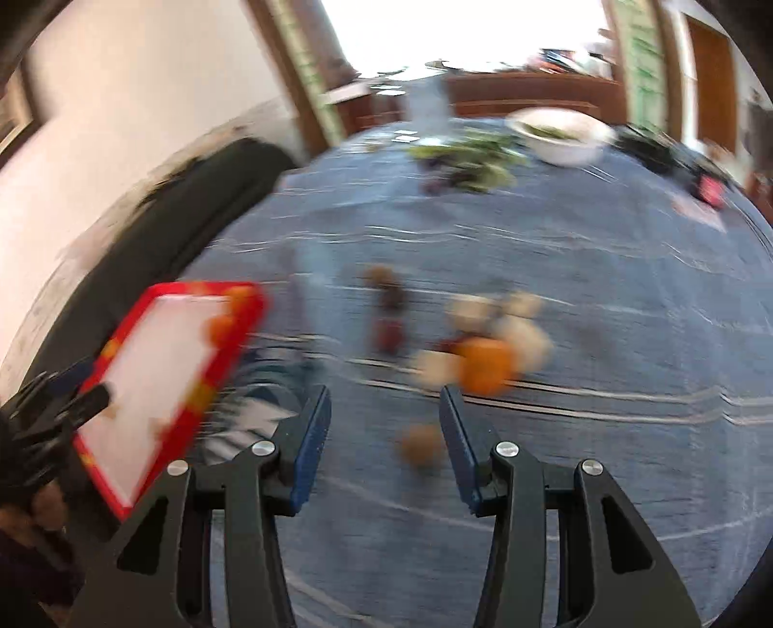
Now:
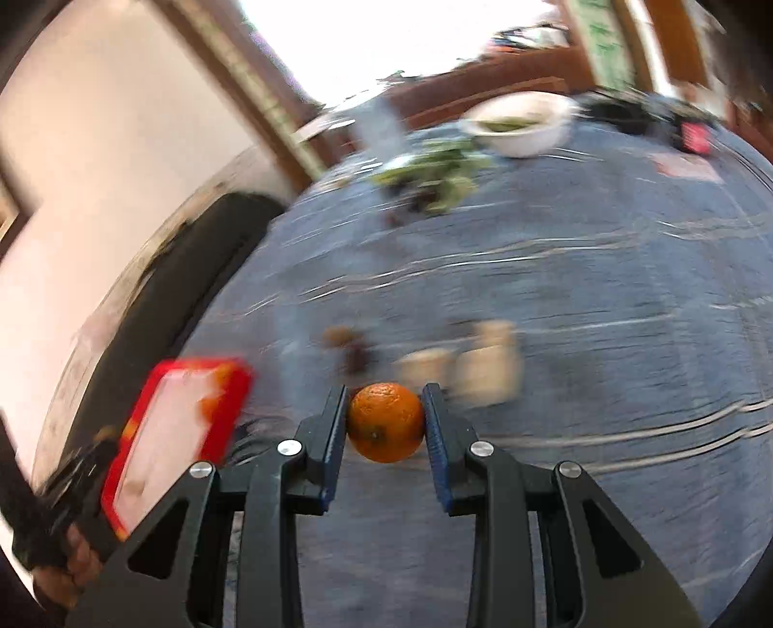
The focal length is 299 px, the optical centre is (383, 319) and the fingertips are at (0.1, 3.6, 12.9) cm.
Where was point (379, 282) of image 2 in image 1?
[417, 237]
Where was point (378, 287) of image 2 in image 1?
[416, 242]
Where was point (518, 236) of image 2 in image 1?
[549, 226]
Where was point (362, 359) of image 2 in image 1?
[399, 298]
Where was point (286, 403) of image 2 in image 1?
[309, 332]
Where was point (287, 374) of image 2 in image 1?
[312, 304]
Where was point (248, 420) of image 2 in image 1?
[262, 346]
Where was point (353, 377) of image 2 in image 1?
[388, 312]
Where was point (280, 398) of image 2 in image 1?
[303, 326]
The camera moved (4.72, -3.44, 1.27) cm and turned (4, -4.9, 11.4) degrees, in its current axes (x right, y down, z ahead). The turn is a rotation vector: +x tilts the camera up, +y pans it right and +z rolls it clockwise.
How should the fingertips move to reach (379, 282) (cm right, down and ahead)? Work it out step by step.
Match in image 1: (417, 237)
Lens distortion: small
With the camera's turn undone = (417, 237) rotated by (-4, 4.9, -11.4) degrees = (427, 251)
Parallax in x = 427 − 379 = 48 px
Pixels from centre = 427 − 383 = 44 px
Depth = (focal length × move right − pixels from centre × move ahead) ÷ parallax = (299 × 4.72 − 44 × 1.27) ÷ 48 = (1411.28 − 55.88) ÷ 48 = 1355.4 ÷ 48 = 28.2 cm
Right of the camera = (x − centre x) × depth ÷ focal length = (379 − 383) × 28.2 ÷ 299 = -0.4 cm
Down from the camera = (y − centre y) × depth ÷ focal length = (282 − 319) × 28.2 ÷ 299 = -3.5 cm
Offset = (right, down, depth) − fingertips = (-0.4, -3.5, 28.2) − (0.1, 3.6, 12.9) = (-0.5, -7.1, 15.3) cm
Would closing now pinch that exact spot? no
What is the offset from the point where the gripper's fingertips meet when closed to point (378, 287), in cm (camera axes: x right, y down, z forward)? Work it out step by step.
Match in image 1: (416, 242)
Lens distortion: small
With the camera's turn undone = (416, 242) rotated by (-4, 4.9, -11.4) degrees = (427, 256)
Parallax in x = 427 − 378 = 49 px
Pixels from centre = 427 − 383 = 44 px
Depth = (focal length × move right − pixels from centre × move ahead) ÷ parallax = (299 × 4.72 − 44 × 1.27) ÷ 49 = (1411.28 − 55.88) ÷ 49 = 1355.4 ÷ 49 = 27.7 cm
Right of the camera = (x − centre x) × depth ÷ focal length = (378 − 383) × 27.7 ÷ 299 = -0.5 cm
Down from the camera = (y − centre y) × depth ÷ focal length = (287 − 319) × 27.7 ÷ 299 = -3.0 cm
Offset = (right, down, depth) − fingertips = (-0.5, -3.0, 27.7) − (0.1, 3.6, 12.9) = (-0.6, -6.6, 14.8) cm
Would closing now pinch that exact spot? no
